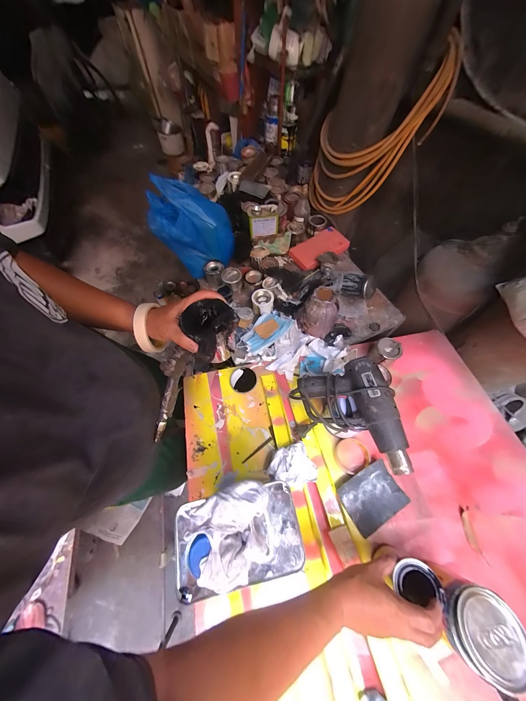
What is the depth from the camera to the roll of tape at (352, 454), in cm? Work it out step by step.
Opposite edges: (341, 439), (360, 471)
True size parallel to the image plane: about 9.1 cm
Size in pixels = sqrt((360 - 341)^2 + (471 - 439)^2) = 37 px
Focal length: about 230 px
Depth = focal length * true size / size in pixels = 230 * 9.1 / 37 = 56.6 cm
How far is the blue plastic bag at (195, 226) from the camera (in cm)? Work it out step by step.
Opposite edges: (149, 175), (229, 262)
True size parallel to the image plane: about 39.7 cm
Size in pixels = sqrt((229 - 149)^2 + (262 - 175)^2) = 118 px
Depth = focal length * true size / size in pixels = 230 * 39.7 / 118 = 77.4 cm
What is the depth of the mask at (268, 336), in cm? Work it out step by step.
Opposite edges: (237, 351), (277, 314)
True size parallel to the image plane: about 17.6 cm
Size in pixels = sqrt((277 - 237)^2 + (351 - 314)^2) = 54 px
Depth = focal length * true size / size in pixels = 230 * 17.6 / 54 = 75.0 cm
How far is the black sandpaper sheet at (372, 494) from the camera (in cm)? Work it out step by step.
Opposite edges: (348, 515), (396, 482)
True size parallel to the image plane: about 13.3 cm
Size in pixels = sqrt((396 - 348)^2 + (515 - 482)^2) = 58 px
Depth = focal length * true size / size in pixels = 230 * 13.3 / 58 = 52.7 cm
